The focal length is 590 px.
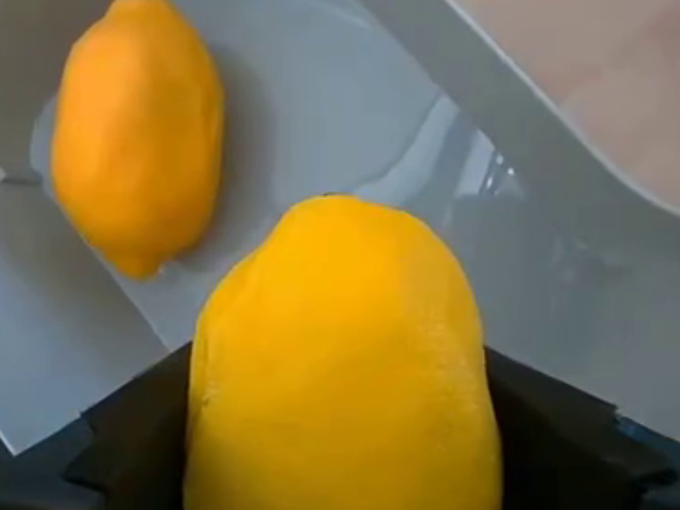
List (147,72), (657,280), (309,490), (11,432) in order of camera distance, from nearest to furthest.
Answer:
1. (309,490)
2. (11,432)
3. (147,72)
4. (657,280)

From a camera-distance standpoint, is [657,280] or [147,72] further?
[657,280]

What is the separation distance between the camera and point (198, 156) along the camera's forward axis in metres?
0.161

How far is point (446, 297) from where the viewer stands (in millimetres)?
81

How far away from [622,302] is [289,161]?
10.8cm

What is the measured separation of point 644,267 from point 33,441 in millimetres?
168

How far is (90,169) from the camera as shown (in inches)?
5.86

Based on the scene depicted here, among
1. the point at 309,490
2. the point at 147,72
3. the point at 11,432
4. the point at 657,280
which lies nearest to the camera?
the point at 309,490

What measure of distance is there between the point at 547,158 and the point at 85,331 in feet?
0.463

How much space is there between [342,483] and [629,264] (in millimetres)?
139

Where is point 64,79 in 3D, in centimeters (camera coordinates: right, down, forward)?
(-7.4, -4.7, 15.2)

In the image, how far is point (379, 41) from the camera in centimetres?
18.6

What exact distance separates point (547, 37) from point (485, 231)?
5.8 centimetres

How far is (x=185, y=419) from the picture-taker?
80 millimetres

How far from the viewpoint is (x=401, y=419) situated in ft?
0.231

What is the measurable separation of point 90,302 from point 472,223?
12.0 cm

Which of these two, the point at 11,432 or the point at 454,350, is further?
the point at 11,432

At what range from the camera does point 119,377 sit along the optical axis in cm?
16.4

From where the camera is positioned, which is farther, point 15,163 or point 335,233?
point 15,163

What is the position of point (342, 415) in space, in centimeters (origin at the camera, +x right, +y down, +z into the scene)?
(0.0, 1.9, 7.0)

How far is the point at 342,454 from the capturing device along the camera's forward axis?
0.069 metres

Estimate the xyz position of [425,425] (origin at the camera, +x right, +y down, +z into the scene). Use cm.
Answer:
(1.0, 2.0, 7.1)

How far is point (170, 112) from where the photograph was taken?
15.3 cm
